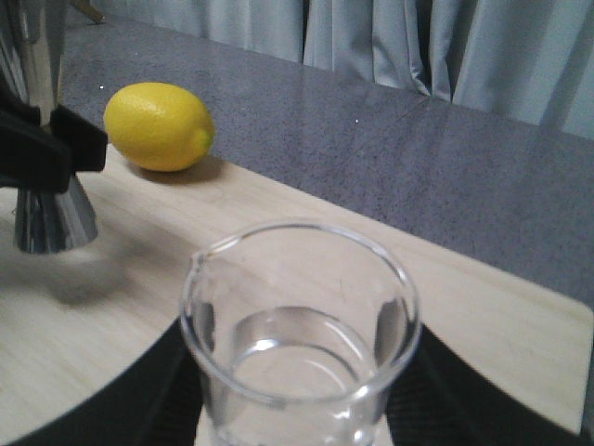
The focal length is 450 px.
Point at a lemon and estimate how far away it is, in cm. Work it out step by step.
Pixel: (160, 124)
Endpoints: (105, 127), (213, 127)
Apparent size = 213 − 105 = 108 px
Actual size ≈ 7.8 cm
Distance = focal length × actual size ÷ apparent size = 450 × 7.8 ÷ 108 = 32.5 cm
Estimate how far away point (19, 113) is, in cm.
19.5
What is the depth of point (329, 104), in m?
0.556
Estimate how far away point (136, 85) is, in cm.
33.8
